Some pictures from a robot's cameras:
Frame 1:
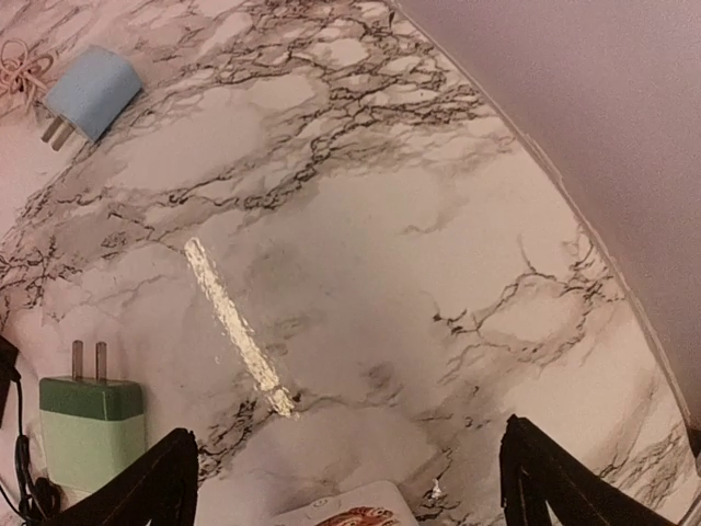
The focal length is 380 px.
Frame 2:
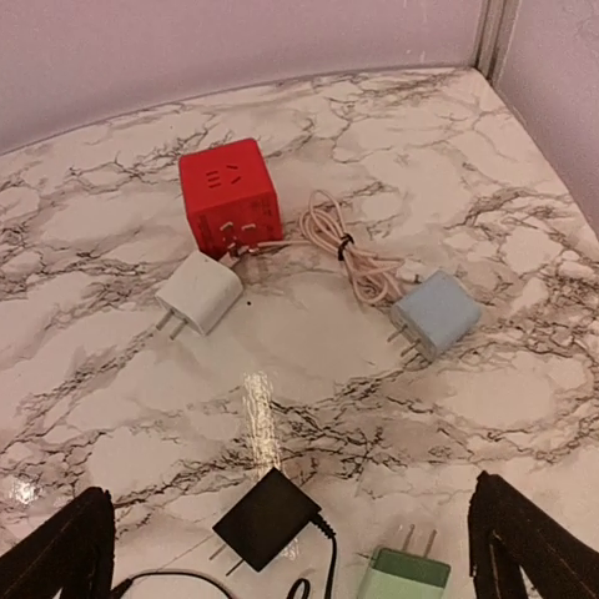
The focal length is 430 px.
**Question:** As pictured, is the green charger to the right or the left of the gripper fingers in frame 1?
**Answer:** left

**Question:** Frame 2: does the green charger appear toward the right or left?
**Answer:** right

